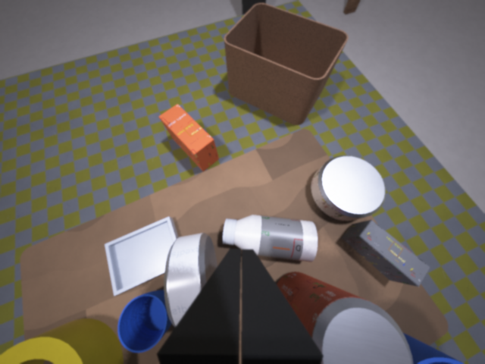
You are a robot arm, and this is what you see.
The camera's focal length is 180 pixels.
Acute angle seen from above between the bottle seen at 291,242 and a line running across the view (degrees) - 7 degrees
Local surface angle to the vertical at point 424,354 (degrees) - 0 degrees
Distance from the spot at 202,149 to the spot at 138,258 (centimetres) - 16.0 cm
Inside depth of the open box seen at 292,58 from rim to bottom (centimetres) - 8.5 cm
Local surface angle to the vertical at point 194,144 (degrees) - 90 degrees
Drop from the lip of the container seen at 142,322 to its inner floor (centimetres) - 3.6 cm
